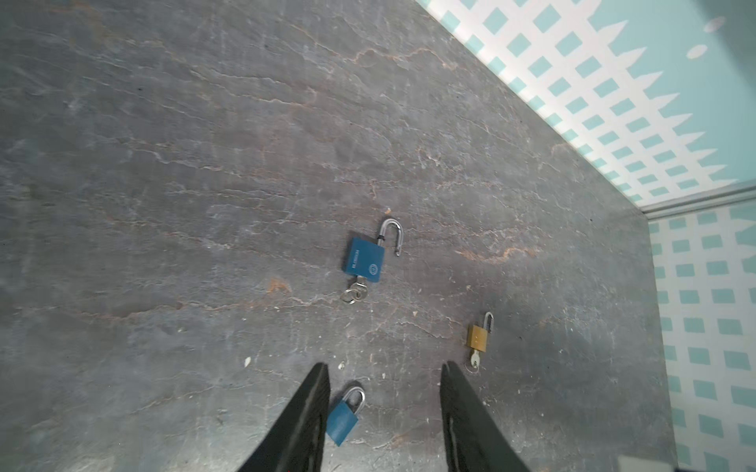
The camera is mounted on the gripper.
Which direction, left or right as seen in the image, should the small blue padlock seen at [343, 421] be nudged to get it farther from the brass padlock seen at [478, 337]? -> left
Would shifting the brass padlock seen at [478, 337] to the left, in the camera's view, reduce its clearance from the small blue padlock seen at [343, 421]? -> yes
